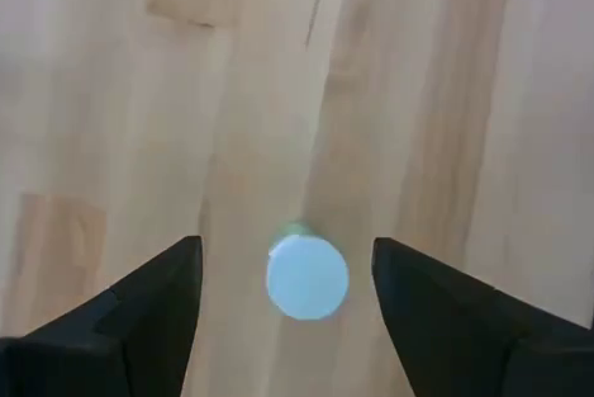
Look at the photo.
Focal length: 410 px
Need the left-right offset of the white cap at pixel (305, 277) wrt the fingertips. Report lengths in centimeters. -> right: 0.7 centimeters
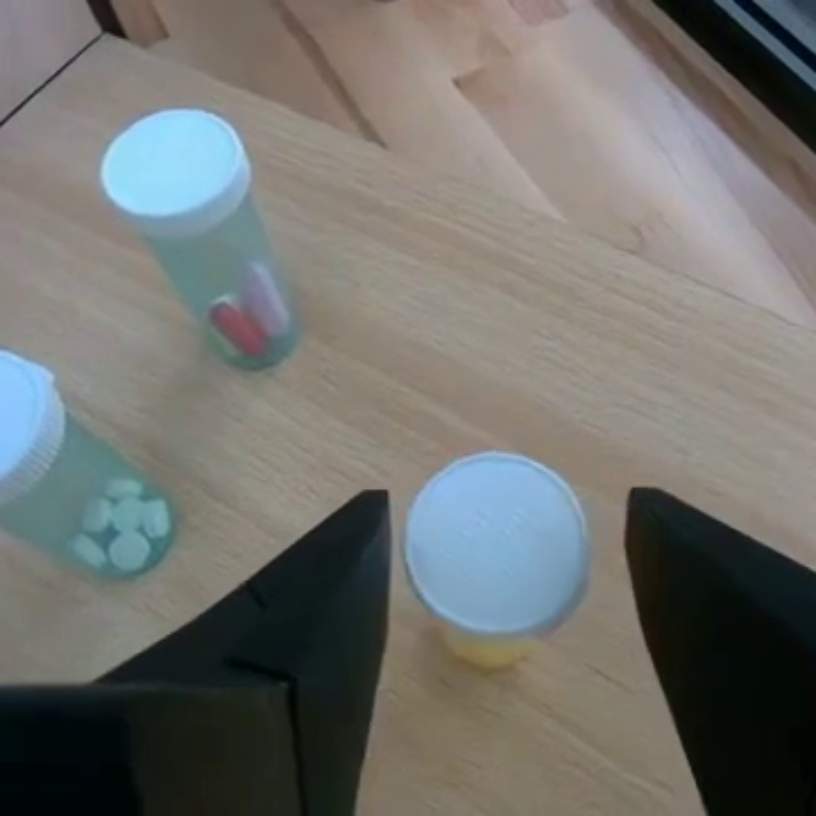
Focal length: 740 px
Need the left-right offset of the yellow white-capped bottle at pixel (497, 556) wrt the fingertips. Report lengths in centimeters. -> left: 0.5 centimeters
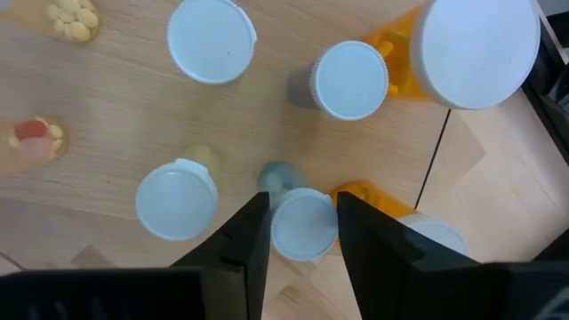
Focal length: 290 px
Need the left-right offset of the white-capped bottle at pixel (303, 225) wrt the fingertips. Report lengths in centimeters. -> left: 0.3 centimeters
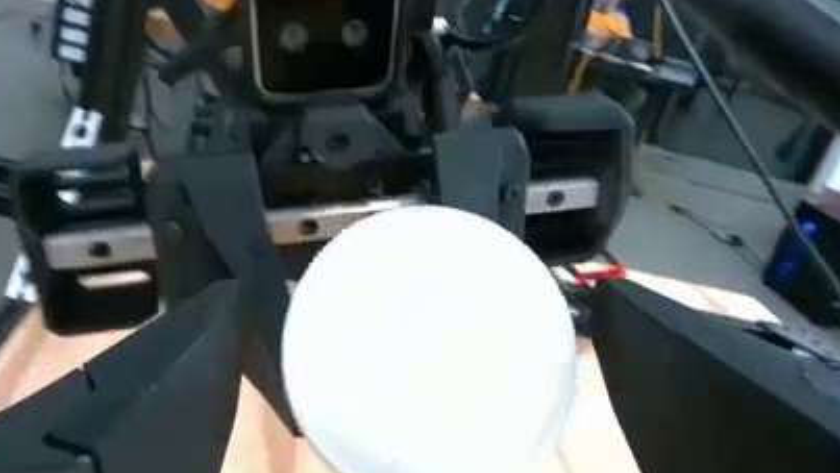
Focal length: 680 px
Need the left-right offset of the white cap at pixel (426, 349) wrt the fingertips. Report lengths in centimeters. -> left: 0.2 centimeters
